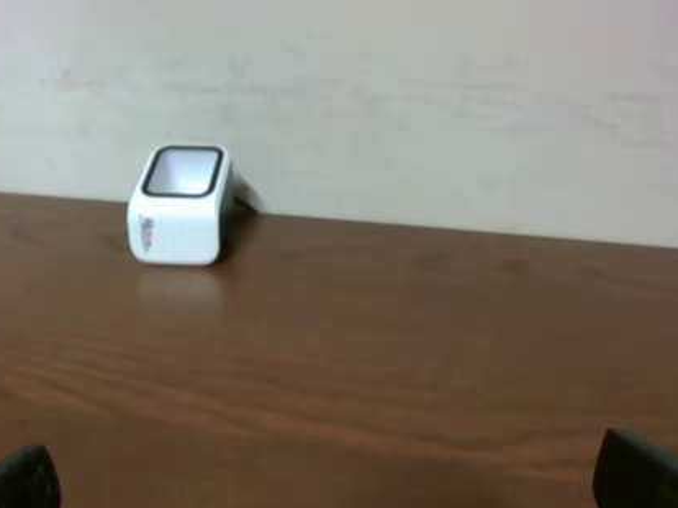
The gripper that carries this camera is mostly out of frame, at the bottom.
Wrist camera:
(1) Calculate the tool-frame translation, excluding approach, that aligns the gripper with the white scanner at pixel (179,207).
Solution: left 12.4cm, down 5.6cm
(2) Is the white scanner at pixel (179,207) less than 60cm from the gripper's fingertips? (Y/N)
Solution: Y
